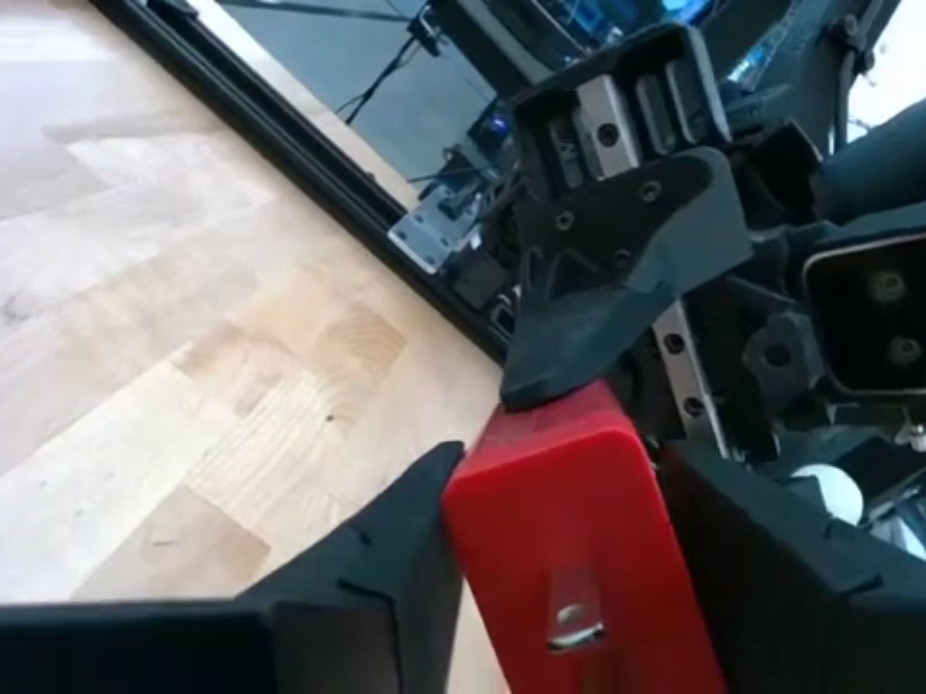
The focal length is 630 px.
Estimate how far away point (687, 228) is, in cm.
14.9
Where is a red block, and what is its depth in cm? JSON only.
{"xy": [558, 550], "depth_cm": 8.1}
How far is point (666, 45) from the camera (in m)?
0.161
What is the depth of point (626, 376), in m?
0.195
